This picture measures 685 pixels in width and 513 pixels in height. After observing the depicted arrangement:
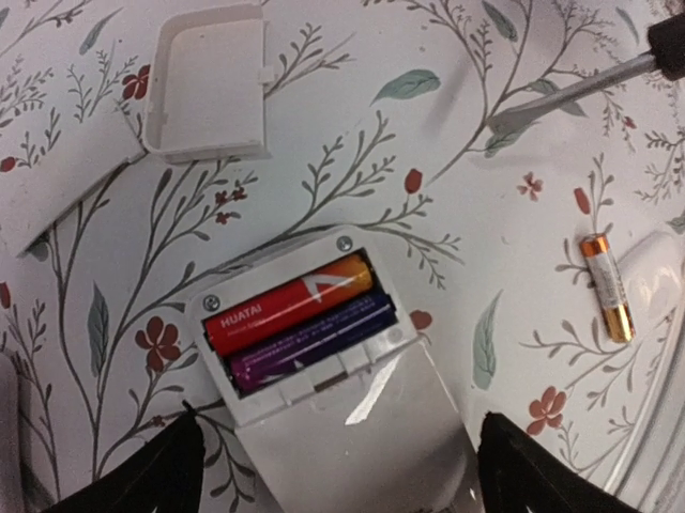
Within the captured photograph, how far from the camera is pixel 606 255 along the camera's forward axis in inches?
4.17

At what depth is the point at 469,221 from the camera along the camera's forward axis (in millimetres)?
111

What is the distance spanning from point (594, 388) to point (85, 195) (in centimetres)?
19.6

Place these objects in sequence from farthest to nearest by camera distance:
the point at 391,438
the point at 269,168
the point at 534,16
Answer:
the point at 534,16
the point at 269,168
the point at 391,438

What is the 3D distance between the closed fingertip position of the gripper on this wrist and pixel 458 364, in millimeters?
42

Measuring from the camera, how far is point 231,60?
0.107m

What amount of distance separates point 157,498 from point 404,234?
0.100 metres

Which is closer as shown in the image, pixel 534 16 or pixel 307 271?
pixel 307 271

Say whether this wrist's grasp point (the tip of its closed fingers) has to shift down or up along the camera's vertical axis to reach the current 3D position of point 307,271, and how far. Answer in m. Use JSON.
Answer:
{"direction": "up", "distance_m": 0.047}

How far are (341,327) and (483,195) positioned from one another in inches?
2.54

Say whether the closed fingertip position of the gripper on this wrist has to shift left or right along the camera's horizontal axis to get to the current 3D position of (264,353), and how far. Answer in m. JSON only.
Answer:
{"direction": "left", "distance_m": 0.018}

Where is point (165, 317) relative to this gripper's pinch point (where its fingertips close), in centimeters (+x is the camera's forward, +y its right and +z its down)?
(0.5, -5.2, -3.2)

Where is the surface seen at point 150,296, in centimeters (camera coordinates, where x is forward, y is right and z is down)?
(9.8, -5.6, 1.3)

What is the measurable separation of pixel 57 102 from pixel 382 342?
0.141 metres

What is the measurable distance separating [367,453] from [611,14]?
0.244m

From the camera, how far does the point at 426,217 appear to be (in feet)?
0.361

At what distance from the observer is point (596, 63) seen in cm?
12.9

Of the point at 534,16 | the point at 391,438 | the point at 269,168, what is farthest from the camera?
the point at 534,16

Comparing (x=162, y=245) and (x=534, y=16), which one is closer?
(x=162, y=245)

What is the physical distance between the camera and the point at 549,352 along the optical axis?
11.0cm

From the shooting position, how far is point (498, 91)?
0.119 meters

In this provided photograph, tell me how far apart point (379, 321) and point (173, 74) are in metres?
0.102

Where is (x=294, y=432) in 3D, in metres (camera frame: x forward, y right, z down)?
(0.082, -0.011, 0.045)

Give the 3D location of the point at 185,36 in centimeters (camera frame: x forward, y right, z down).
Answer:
(10.6, -5.4, -7.6)

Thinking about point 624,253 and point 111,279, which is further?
point 624,253

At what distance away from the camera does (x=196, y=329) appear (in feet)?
0.274

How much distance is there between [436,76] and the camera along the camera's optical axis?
11.6 centimetres
